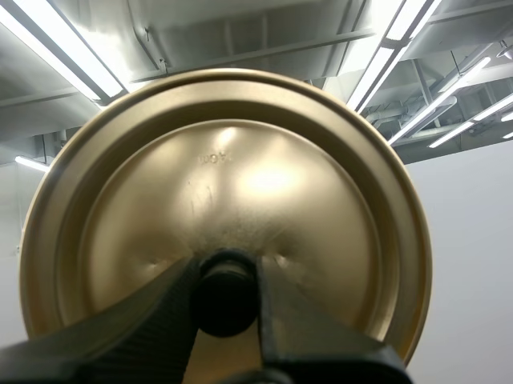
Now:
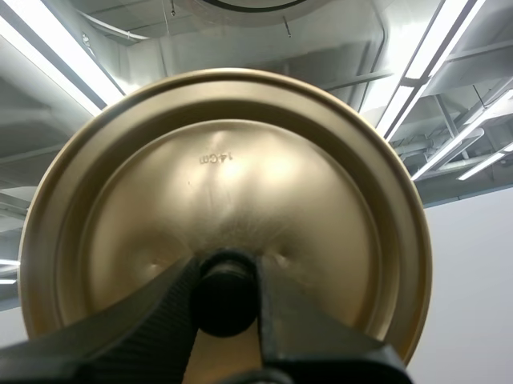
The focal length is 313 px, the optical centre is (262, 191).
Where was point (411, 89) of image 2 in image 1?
[391, 51]
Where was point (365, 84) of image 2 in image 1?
[346, 43]
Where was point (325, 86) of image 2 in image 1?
[305, 43]
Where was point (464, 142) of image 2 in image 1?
[437, 110]
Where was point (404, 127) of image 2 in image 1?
[381, 93]
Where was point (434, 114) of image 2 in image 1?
[410, 80]
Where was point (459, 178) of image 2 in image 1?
[430, 145]
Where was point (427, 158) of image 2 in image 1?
[401, 125]
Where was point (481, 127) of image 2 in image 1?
[454, 95]
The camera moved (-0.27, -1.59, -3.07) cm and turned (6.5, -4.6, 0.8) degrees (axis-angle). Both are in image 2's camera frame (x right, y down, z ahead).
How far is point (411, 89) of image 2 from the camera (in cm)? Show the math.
In image 1: (391, 51)
Lens distortion: small
Without the rotation = (391, 51) rotated by (-6.5, 4.6, -0.8) degrees = (413, 86)
Shift in y = 86 - 89 = -3 px, too small to triangulate
Depth by eye ≈ 205.1 cm
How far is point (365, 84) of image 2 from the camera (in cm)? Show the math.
In image 1: (346, 43)
Lens distortion: small
Without the rotation = (346, 43) rotated by (-6.5, 4.6, -0.8) degrees = (367, 80)
Shift in y = 80 - 84 = -4 px, too small to triangulate
Depth by eye ≈ 211.6 cm
